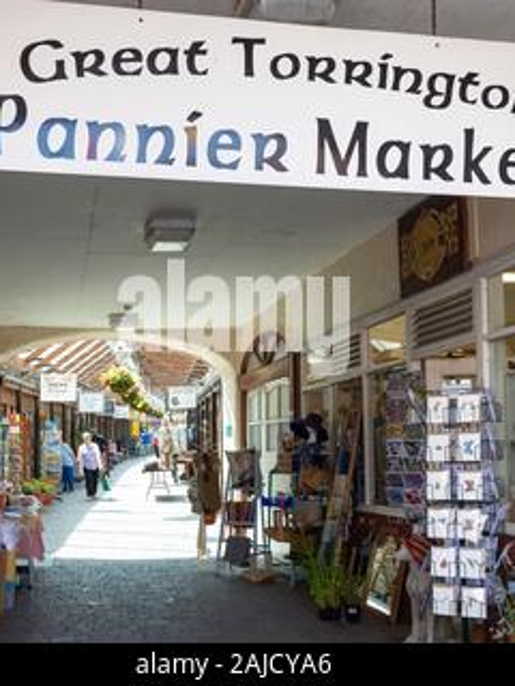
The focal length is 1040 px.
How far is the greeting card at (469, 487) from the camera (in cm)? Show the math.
Edges: (469, 470), (469, 501)
True span ≈ 16.0 cm
Span in the image = 501 - 470 = 31 px
Distance from the camera = focal length · true span / span in the image = 1040 · 16.0 / 31 = 536.8 cm
